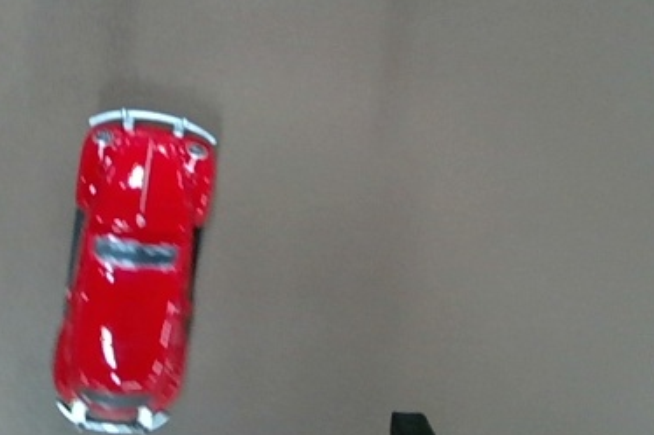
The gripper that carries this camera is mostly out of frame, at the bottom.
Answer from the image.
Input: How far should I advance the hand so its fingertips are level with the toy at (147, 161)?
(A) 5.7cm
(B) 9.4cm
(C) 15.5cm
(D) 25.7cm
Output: (A)
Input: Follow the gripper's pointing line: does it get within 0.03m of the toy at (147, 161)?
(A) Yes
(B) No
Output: (B)
